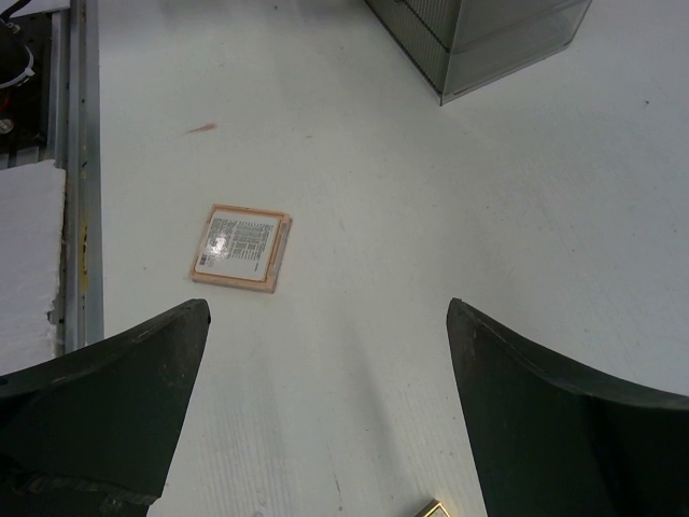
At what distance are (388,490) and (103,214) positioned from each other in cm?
33.4

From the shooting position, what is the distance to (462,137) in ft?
1.309

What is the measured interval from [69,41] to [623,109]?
0.610 metres

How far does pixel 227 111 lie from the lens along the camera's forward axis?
42.6cm

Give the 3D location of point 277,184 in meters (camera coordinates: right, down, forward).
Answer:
(-0.062, -0.074, 0.387)

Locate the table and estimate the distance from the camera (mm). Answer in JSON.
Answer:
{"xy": [326, 312], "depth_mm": 335}

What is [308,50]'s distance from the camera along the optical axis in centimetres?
45.7

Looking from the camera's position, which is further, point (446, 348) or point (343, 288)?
point (343, 288)

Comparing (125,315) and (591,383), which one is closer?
(591,383)

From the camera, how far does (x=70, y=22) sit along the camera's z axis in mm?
503

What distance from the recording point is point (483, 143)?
0.395 meters

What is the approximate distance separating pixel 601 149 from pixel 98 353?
1.418ft

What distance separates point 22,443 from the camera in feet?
0.212

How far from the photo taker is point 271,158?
39.9cm

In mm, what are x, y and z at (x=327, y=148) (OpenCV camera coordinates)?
(-16, -111, 401)

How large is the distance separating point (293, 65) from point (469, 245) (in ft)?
0.889

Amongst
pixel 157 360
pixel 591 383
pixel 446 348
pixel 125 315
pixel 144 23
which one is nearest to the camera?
pixel 591 383

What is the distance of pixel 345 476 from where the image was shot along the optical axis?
287mm
